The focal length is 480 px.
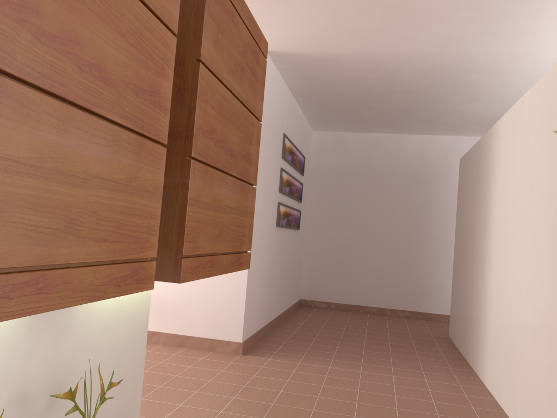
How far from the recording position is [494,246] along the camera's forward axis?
359 cm

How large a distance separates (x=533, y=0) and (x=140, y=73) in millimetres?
2628

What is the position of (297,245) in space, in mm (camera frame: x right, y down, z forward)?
(250, 475, 6247)

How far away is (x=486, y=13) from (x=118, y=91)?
274cm

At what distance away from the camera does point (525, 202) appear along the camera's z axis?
9.45ft

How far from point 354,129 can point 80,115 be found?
19.2ft

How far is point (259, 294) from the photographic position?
4340 millimetres

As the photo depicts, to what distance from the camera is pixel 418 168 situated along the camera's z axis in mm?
6597

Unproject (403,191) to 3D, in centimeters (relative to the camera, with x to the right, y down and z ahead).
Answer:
(171, -24, 662)

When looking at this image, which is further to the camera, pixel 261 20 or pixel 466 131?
pixel 466 131

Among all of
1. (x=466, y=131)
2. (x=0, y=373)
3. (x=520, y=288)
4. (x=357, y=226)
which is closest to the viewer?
(x=0, y=373)

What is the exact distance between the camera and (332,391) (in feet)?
10.3

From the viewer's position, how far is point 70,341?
166cm

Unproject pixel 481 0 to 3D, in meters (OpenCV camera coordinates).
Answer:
(1.23, -1.26, 2.93)

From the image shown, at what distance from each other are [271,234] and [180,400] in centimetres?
214

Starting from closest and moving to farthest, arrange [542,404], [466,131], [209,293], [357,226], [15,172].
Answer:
[15,172] → [542,404] → [209,293] → [466,131] → [357,226]

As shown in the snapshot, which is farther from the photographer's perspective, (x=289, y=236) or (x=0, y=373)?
(x=289, y=236)

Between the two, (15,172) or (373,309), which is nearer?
(15,172)

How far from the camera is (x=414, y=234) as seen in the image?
6547 mm

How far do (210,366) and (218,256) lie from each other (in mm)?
1765

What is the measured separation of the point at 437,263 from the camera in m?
6.47

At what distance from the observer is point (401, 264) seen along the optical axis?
21.5 feet

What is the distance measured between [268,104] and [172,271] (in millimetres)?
2803
